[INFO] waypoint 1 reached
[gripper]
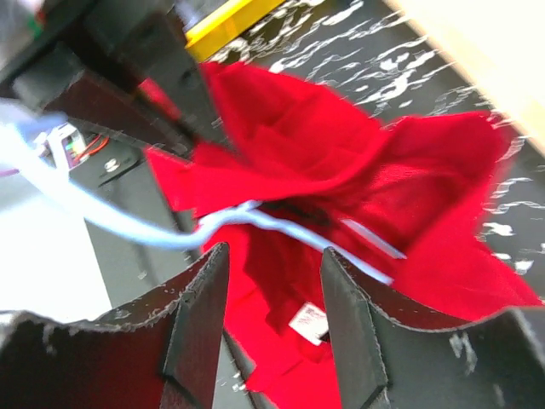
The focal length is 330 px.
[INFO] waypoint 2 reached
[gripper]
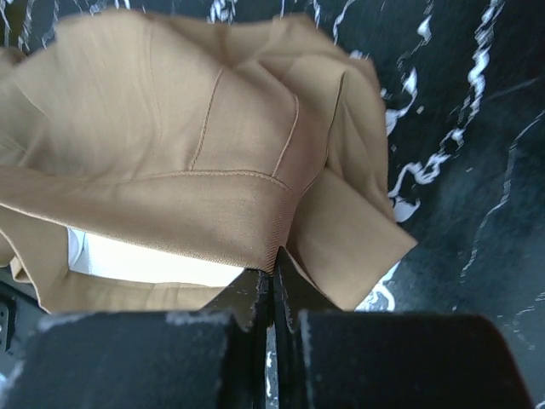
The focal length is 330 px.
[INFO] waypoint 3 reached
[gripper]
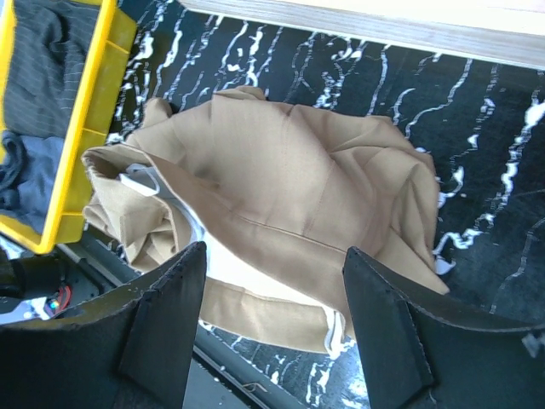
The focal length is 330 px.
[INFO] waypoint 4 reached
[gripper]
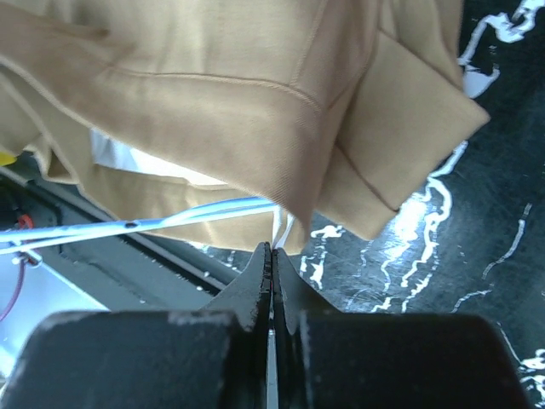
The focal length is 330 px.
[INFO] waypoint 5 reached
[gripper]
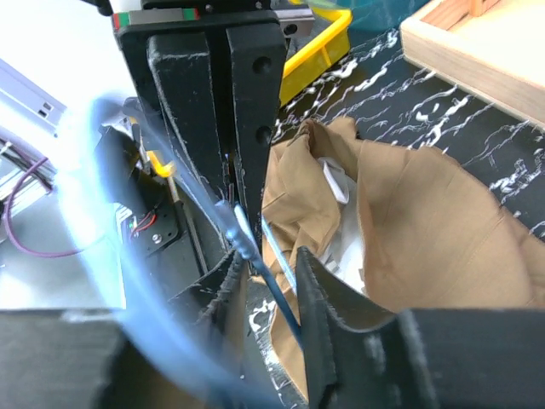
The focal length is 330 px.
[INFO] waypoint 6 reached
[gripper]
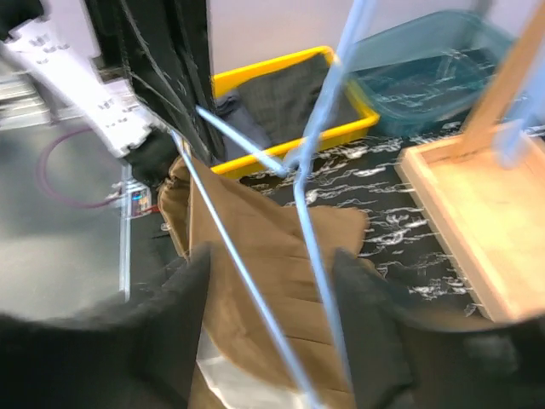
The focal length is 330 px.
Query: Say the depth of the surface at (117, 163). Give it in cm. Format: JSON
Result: {"value_cm": 68.4}
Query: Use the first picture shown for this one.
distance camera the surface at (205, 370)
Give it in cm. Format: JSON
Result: {"value_cm": 10.2}
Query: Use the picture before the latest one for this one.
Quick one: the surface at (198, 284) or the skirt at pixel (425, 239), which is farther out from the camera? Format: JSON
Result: {"value": "skirt at pixel (425, 239)"}
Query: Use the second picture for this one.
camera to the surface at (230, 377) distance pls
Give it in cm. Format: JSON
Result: {"value_cm": 4.1}
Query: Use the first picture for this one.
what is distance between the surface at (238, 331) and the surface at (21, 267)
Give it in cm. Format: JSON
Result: {"value_cm": 32.9}
